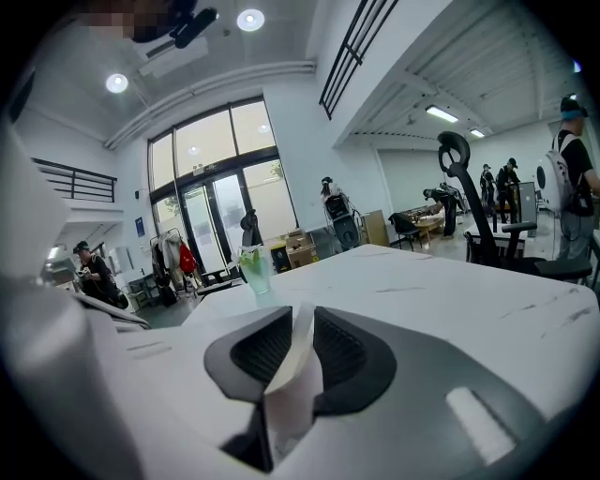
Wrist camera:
the spot at pixel (237,206) distance from lens: 2.97 m
the spot at pixel (311,203) distance from lens: 2.91 m
the spot at pixel (225,247) distance from lens: 2.98 m
the spot at pixel (286,169) distance from lens: 2.79 m
the spot at pixel (357,201) distance from lens: 2.98 m
the spot at pixel (223,238) distance from lens: 2.96 m
depth of the spot at pixel (301,233): 2.68 m
dist the spot at pixel (223,238) to the spot at pixel (311,203): 2.10 m
